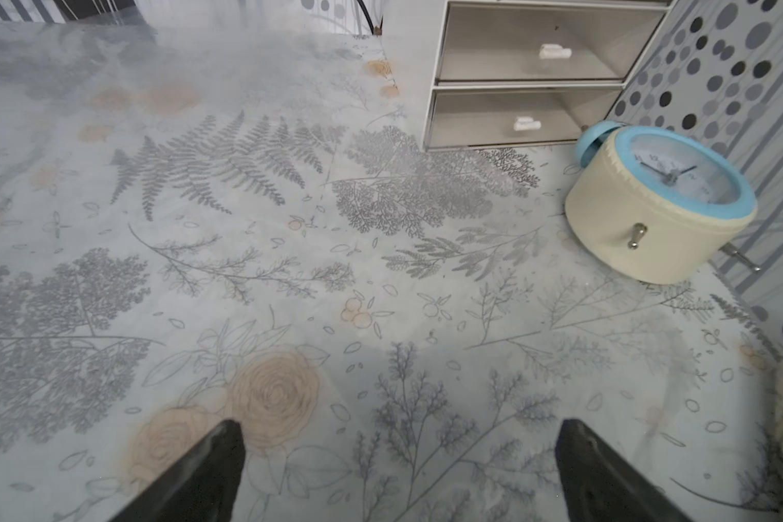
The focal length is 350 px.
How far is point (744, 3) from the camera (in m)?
0.27
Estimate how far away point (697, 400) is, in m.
0.17
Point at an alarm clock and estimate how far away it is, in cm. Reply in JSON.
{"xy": [659, 202], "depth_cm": 17.8}
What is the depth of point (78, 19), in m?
0.35
